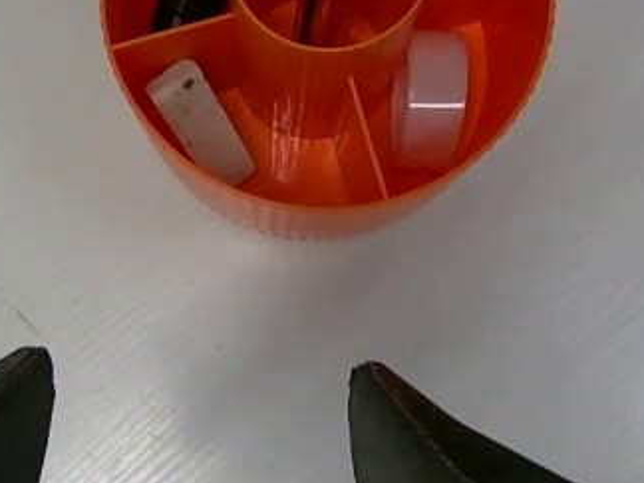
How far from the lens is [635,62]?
366mm

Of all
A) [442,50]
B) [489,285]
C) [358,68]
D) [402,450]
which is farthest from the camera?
[489,285]

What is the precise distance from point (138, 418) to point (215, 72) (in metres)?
0.15

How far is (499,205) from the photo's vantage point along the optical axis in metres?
0.35

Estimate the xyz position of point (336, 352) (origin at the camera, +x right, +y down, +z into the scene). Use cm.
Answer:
(0.6, 4.8, 33.8)

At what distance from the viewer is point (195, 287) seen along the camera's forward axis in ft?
1.11

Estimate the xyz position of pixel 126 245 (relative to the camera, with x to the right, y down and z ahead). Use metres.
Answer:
(-0.086, 0.002, 0.338)

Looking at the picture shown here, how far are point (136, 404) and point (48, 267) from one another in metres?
0.07

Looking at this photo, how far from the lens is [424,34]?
286 mm

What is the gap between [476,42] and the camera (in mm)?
300

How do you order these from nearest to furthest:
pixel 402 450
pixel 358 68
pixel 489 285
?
pixel 402 450 < pixel 358 68 < pixel 489 285

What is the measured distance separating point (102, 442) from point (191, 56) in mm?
167

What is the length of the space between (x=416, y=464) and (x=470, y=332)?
255 millimetres

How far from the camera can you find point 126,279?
33.6 centimetres

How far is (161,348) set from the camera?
0.33 meters

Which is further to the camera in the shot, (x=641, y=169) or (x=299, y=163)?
(x=641, y=169)

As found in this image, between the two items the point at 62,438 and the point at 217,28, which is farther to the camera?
the point at 62,438

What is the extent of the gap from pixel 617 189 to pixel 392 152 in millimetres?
121

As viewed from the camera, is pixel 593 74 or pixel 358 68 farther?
pixel 593 74

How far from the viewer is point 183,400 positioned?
0.33 m

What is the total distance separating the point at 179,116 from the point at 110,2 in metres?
0.04

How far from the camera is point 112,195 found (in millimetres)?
341

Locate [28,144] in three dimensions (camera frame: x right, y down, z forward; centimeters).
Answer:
(-13.2, -4.4, 34.1)
